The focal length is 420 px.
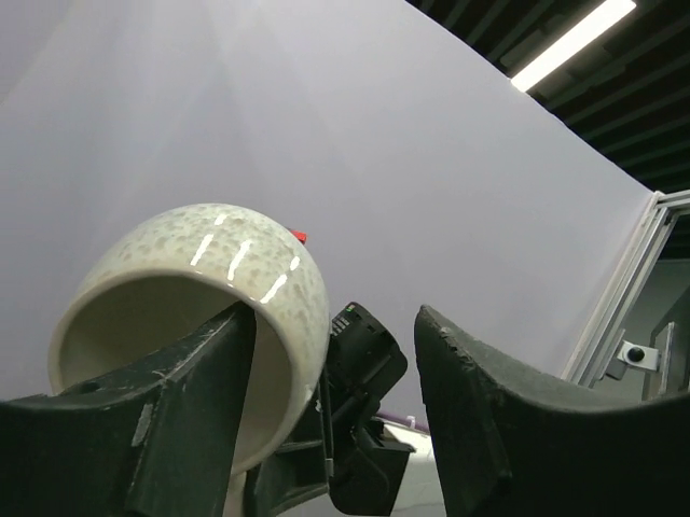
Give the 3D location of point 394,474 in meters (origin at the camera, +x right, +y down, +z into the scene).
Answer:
(0.044, 0.166, 0.327)

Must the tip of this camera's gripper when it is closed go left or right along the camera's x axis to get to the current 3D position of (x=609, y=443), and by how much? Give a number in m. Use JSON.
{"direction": "right", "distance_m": 0.033}

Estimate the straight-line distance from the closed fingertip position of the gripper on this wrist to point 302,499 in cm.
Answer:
10.3

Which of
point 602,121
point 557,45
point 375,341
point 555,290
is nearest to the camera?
point 375,341

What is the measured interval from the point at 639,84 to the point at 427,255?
226.2cm

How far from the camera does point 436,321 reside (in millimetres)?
123

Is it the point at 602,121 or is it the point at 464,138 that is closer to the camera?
the point at 464,138

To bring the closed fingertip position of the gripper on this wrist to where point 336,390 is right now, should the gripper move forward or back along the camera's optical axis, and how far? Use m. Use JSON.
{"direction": "forward", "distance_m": 0.175}

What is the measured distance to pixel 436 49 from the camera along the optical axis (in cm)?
71.0

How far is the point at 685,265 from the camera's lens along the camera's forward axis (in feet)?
10.776

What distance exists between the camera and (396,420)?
0.407 meters

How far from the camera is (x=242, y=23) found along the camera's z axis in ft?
2.203

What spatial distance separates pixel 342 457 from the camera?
1.024 ft

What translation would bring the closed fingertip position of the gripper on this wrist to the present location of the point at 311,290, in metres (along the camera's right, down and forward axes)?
(-0.007, -0.009, 0.000)

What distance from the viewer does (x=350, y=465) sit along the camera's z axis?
311mm

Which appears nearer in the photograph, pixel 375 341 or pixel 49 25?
pixel 375 341

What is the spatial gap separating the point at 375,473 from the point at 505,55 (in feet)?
9.460

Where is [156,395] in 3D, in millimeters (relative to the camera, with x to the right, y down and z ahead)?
(-32, 24, 74)

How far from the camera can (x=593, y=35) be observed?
1.978 metres

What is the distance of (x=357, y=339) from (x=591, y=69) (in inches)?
107.47

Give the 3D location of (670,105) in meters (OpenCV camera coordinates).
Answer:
(1.752, -0.825, 2.200)

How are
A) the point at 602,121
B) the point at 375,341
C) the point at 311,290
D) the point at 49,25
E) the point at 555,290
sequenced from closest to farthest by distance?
the point at 311,290 < the point at 375,341 < the point at 49,25 < the point at 555,290 < the point at 602,121

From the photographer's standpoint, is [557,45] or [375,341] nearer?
[375,341]

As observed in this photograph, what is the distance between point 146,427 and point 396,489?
12.22 inches

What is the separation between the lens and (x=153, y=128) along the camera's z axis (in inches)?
25.56

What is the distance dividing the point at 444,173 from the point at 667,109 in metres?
2.303

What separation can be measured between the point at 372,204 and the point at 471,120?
0.755 ft
